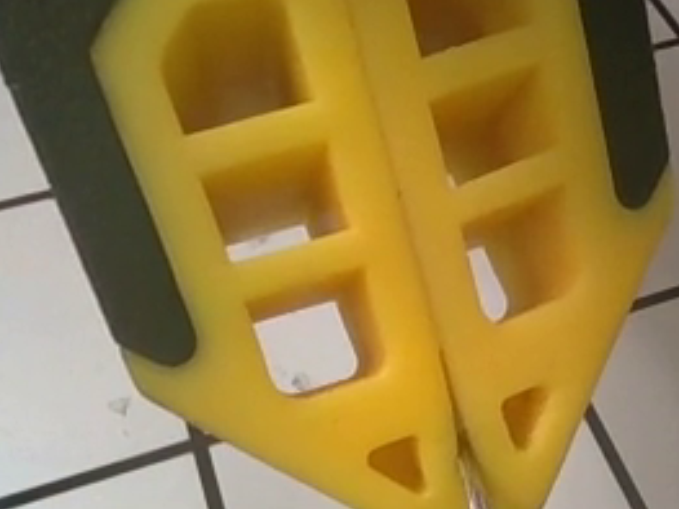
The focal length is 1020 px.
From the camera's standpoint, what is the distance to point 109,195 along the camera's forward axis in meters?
0.083

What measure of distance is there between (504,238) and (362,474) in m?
0.028

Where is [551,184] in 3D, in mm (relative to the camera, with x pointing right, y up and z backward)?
(19, 6, -92)

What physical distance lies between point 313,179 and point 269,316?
0.51 inches

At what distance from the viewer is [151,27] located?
82mm

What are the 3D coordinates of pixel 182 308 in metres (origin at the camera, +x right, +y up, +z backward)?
(-0.013, -0.005, -0.087)

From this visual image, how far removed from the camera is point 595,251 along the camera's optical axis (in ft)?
0.308

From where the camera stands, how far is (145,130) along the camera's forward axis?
0.272 feet

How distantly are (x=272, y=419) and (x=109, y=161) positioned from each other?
0.085 ft

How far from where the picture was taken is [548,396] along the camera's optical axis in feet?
0.314

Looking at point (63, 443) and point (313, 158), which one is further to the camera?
point (63, 443)

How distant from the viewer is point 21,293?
0.306m

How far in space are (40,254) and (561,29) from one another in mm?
251

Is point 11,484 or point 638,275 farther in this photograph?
point 11,484

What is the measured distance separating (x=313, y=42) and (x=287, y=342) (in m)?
0.211

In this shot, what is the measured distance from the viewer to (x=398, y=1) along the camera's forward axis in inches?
3.32

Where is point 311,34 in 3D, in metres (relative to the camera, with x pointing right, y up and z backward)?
(-0.002, 0.018, -0.084)

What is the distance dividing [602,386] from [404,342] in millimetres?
197

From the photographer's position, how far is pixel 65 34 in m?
0.081

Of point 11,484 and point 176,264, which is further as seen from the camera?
point 11,484

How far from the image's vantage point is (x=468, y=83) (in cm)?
8.7
